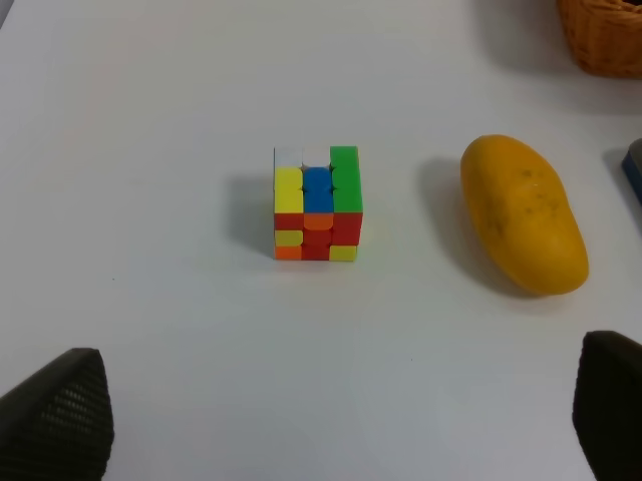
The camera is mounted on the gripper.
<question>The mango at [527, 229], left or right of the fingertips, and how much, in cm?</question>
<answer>It comes to 10.9cm to the right.</answer>
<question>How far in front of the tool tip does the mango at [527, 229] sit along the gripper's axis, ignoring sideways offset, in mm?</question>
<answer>Still 193mm.</answer>
